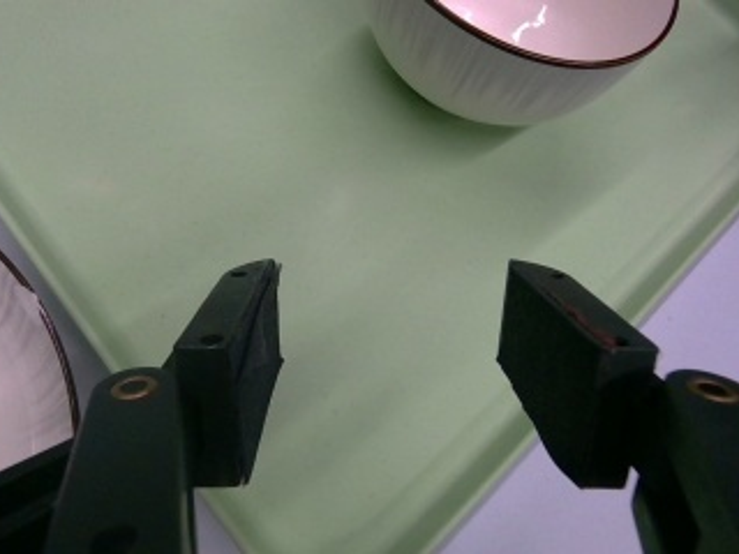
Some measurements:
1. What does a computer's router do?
A router passes data between networks, such as a home network and the internet.
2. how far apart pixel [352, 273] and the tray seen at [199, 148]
7.4 cm
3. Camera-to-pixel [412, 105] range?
22.1 cm
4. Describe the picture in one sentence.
Two black gripper fingers are over a pale green tray holding a white bowl with a dark rim, with part of another white, dark-rimmed dish at the left.
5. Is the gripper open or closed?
The gripper is open.
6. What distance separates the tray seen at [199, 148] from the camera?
18.6 cm
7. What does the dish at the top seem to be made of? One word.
Ceramic
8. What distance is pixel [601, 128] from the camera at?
24.8 cm
